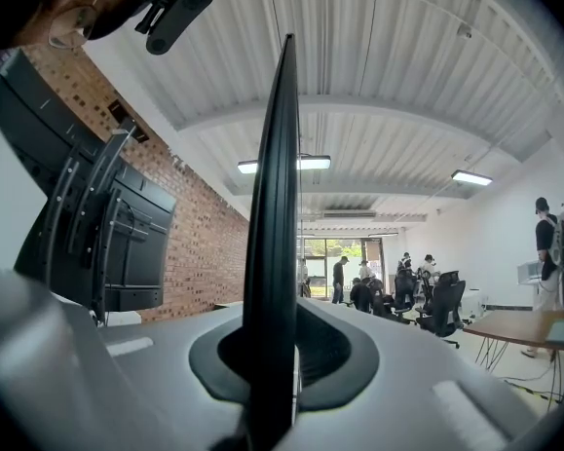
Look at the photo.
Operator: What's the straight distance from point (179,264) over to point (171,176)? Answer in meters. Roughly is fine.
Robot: 0.9 m
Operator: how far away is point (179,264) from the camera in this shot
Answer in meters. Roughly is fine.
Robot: Somewhere near 1.4 m.
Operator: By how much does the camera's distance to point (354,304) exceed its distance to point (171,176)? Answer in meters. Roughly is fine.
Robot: About 0.8 m further away.
